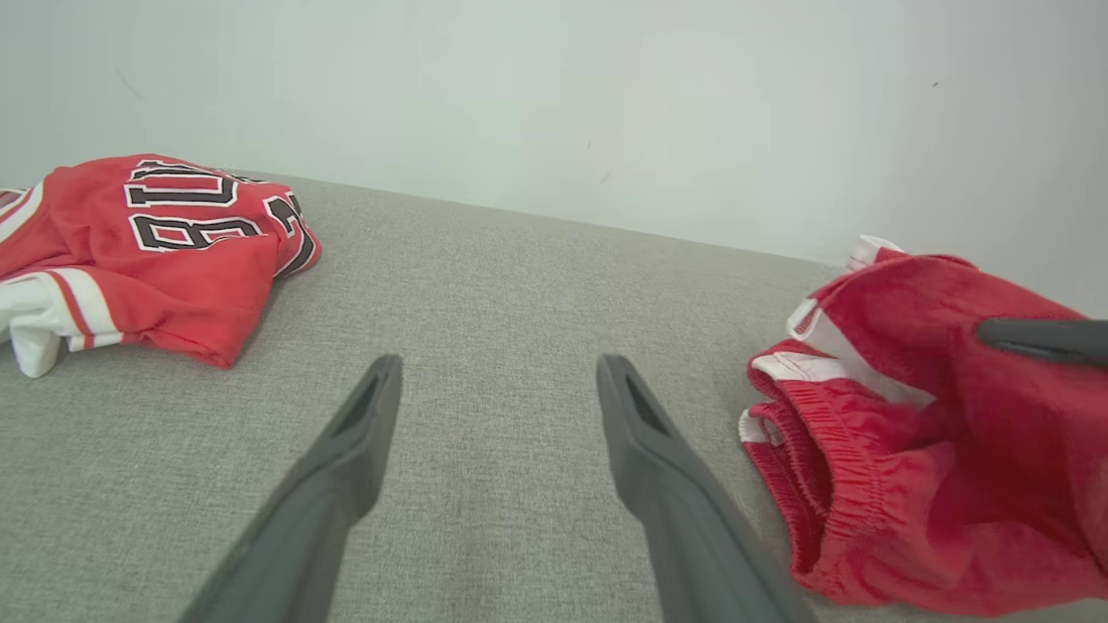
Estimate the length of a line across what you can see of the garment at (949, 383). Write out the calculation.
Actual size: about 13.9 cm
Edges: (930, 608), (961, 260)
Apparent size = sqrt((961 - 930)^2 + (608 - 260)^2) = 349 px
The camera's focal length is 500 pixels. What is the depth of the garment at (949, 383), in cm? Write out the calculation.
Distance = focal length * actual size / apparent size = 500 * 13.9 / 349 = 19.9 cm
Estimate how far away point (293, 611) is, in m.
0.060
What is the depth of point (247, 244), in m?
0.250
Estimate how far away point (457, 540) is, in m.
0.187
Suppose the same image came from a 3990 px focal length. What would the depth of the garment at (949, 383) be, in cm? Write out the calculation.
Distance = focal length * actual size / apparent size = 3990 * 13.9 / 349 = 158.9 cm
